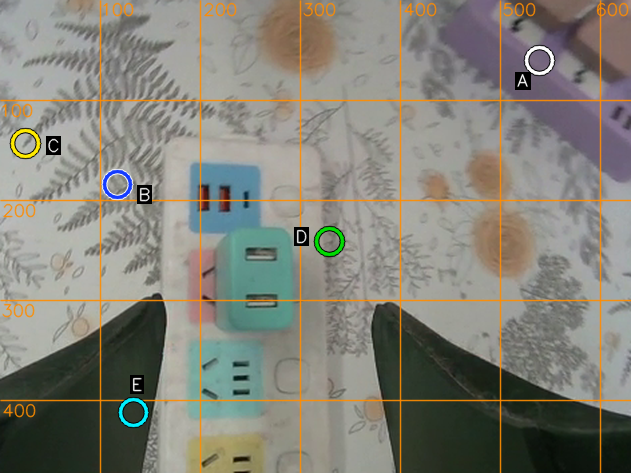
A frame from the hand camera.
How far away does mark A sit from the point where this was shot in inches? Approximately 12.7 in.
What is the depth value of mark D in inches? Approximately 11.6 in.
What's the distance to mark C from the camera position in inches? Approximately 10.0 in.
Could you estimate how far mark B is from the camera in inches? Approximately 10.4 in.
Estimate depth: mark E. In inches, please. Approximately 4.4 in.
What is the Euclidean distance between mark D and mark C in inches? Approximately 6.5 in.
